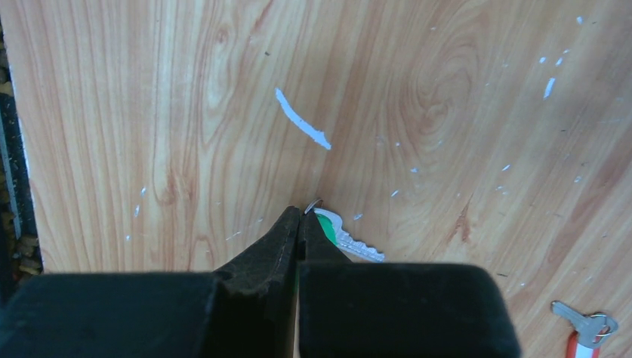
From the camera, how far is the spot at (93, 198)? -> 14.2 cm from the camera.
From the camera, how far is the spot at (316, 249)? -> 9.6 cm from the camera.
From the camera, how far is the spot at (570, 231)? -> 17.5 cm from the camera.
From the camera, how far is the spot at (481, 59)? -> 13.0 cm from the camera.
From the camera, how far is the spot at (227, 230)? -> 15.6 cm from the camera.
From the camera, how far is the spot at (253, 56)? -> 12.2 cm from the camera.
